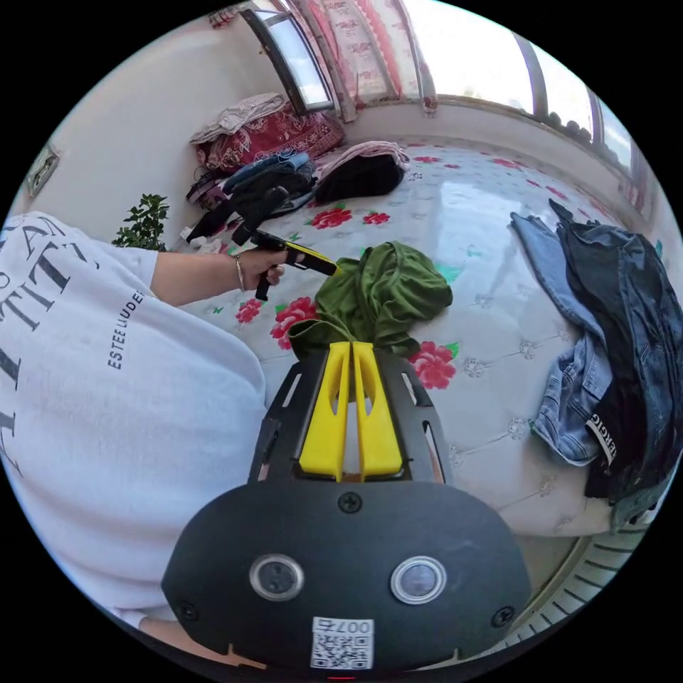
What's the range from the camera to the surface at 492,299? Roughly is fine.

29 cm

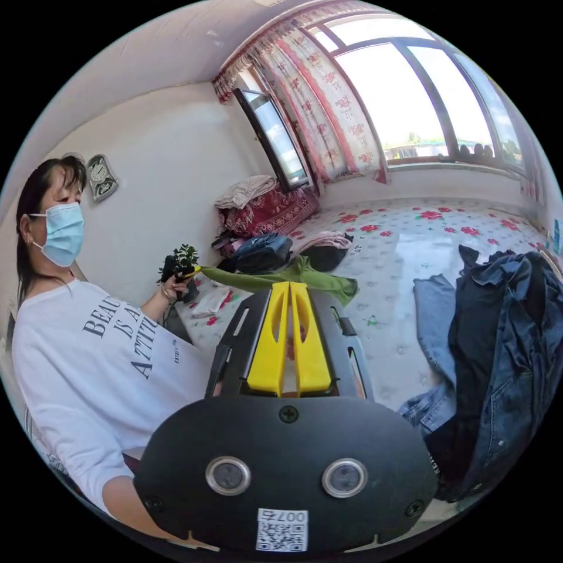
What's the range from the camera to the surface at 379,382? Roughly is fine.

34 cm

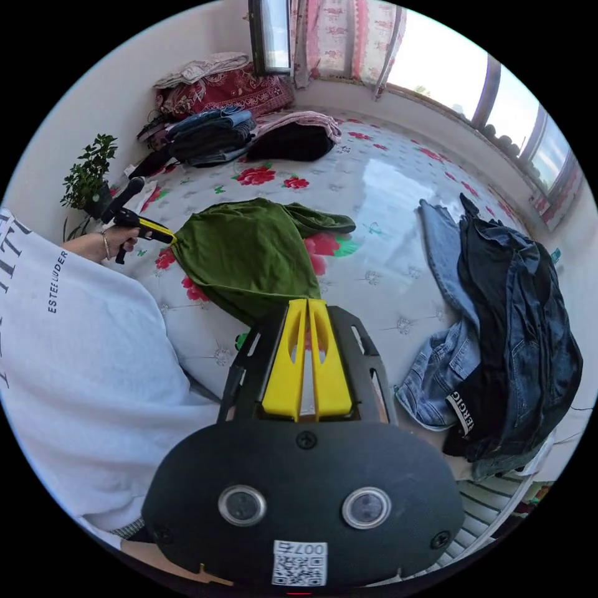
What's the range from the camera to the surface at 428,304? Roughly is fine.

31 cm

